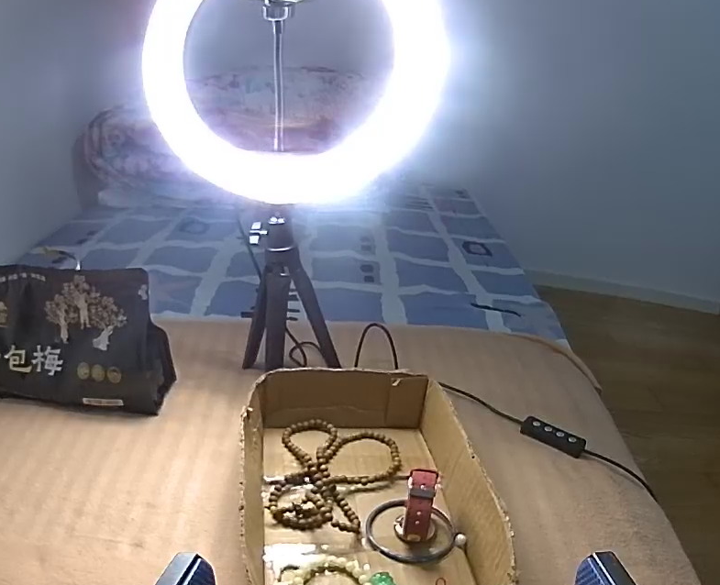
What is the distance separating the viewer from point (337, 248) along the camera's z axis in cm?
107.6

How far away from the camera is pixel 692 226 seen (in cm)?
180.0

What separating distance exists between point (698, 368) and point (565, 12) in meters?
1.167

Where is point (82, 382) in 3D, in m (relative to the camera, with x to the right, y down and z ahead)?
(-0.285, 0.080, 0.522)

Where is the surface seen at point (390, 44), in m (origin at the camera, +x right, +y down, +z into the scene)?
(0.021, -0.202, 0.426)

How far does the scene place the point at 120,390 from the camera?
1.711 ft

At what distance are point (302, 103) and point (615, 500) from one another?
1.011 meters

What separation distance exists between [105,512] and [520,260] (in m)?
1.676

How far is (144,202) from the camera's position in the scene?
126.1 cm

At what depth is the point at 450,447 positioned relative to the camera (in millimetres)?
461

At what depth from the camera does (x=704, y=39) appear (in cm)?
151.7

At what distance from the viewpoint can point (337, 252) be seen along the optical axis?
1053 millimetres

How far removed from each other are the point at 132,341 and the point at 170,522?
0.184 m

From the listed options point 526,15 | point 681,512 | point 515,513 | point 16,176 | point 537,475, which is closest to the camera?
point 515,513

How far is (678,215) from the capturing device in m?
1.787

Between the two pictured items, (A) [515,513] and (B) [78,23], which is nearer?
(A) [515,513]

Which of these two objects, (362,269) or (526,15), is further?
(526,15)

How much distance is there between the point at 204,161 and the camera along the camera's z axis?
492 millimetres

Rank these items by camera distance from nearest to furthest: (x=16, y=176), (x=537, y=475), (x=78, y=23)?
1. (x=537, y=475)
2. (x=16, y=176)
3. (x=78, y=23)

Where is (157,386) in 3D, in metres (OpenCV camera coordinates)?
(-0.206, 0.088, 0.541)

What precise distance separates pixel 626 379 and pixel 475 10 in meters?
1.166

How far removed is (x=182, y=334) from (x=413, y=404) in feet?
1.060

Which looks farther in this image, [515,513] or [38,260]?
[38,260]
